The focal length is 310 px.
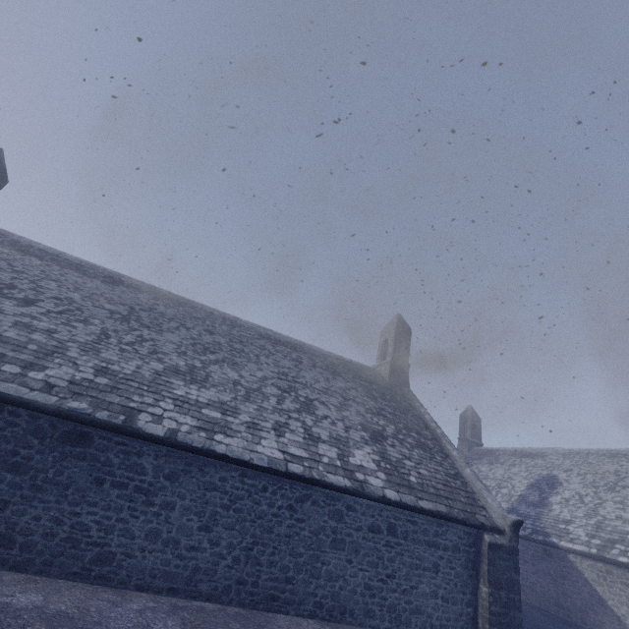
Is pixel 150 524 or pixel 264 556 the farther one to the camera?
pixel 264 556

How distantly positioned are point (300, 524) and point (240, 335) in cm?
841

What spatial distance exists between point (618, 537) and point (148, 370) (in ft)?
70.8

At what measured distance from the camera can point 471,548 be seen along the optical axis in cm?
948

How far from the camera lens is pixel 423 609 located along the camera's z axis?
8383 millimetres

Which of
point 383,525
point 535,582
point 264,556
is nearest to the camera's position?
point 264,556

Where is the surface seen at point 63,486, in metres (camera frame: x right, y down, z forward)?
(-5.32, 3.65, 6.66)

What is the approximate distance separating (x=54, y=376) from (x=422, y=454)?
38.8 ft

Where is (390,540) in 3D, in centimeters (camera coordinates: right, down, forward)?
(211, 625, 872)

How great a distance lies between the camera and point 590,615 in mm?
13867

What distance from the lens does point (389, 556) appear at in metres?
8.55

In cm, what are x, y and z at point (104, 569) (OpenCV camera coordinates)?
(-430, 523, 645)

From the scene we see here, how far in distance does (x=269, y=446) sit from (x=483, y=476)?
23410 millimetres

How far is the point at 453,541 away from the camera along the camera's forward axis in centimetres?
937

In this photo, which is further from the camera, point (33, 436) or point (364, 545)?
point (364, 545)

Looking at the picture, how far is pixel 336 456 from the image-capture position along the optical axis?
962cm

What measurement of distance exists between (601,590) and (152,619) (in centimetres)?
1876

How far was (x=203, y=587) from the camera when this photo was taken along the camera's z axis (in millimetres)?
6914

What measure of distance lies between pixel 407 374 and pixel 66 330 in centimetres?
1537

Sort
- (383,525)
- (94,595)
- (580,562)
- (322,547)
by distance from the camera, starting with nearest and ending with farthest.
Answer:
(94,595), (322,547), (383,525), (580,562)

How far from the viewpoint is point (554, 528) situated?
661 inches

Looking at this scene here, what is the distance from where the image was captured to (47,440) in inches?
269
